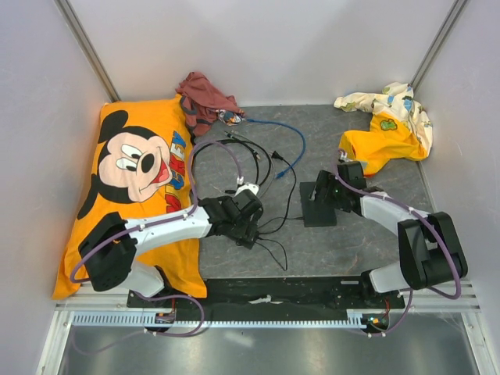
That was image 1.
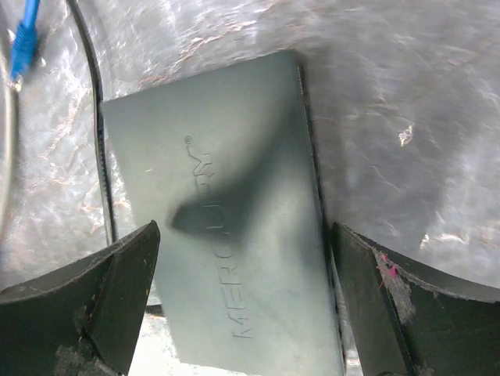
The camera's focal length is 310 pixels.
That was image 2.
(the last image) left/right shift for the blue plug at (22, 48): 13.0 centimeters to the left
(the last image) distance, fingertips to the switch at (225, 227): 0.9 centimeters
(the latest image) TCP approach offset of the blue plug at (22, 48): 9.8 centimeters
